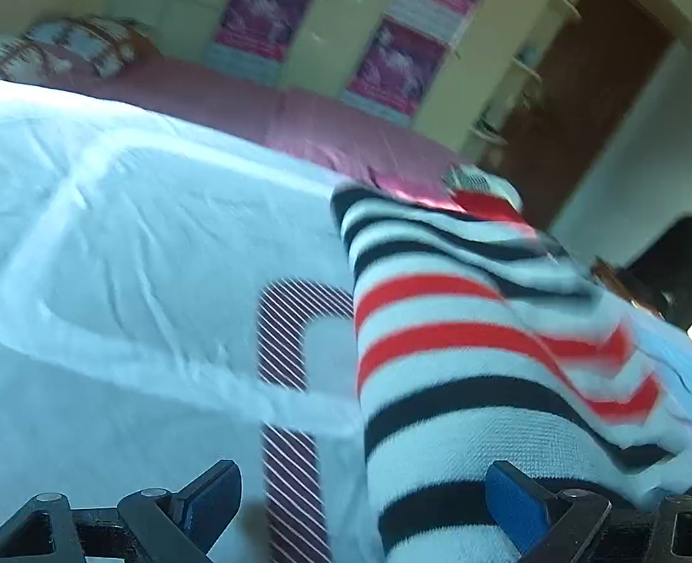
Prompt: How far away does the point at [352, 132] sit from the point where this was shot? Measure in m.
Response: 1.585 meters

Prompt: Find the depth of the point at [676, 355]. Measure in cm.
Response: 48.5 centimeters

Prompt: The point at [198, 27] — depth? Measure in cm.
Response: 219.5 centimeters

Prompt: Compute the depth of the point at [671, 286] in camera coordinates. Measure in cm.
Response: 228.4 centimeters

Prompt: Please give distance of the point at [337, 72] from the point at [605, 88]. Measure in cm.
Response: 197.3 centimeters

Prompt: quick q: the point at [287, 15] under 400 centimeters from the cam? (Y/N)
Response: Y

